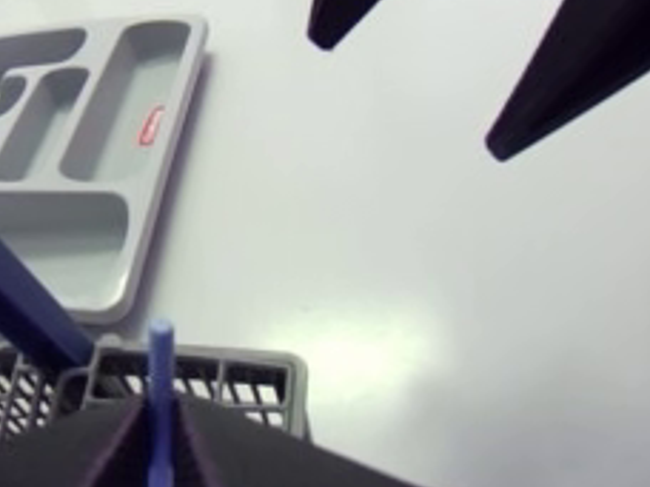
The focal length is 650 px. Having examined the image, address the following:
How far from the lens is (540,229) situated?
0.348 m

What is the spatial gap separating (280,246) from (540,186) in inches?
6.18

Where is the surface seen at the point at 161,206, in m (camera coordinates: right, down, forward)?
(-0.102, -0.023, 0.393)

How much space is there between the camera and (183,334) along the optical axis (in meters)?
0.330

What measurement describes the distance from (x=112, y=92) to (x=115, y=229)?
0.134 meters

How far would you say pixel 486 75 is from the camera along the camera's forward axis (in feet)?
1.446

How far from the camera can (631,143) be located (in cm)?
38.1

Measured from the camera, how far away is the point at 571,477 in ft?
0.848

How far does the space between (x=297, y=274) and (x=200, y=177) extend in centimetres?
10.6

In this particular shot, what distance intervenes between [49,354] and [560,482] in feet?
0.709

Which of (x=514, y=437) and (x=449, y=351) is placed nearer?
(x=514, y=437)

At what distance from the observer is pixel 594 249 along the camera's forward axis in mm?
334

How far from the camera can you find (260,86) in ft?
1.517

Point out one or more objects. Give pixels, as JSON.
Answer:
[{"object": "thin blue handle", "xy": [161, 354]}]

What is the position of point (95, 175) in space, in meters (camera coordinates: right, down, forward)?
(-0.153, -0.046, 0.413)

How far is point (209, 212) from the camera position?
384 millimetres

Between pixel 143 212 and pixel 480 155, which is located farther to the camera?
pixel 480 155

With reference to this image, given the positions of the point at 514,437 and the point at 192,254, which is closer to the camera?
the point at 514,437
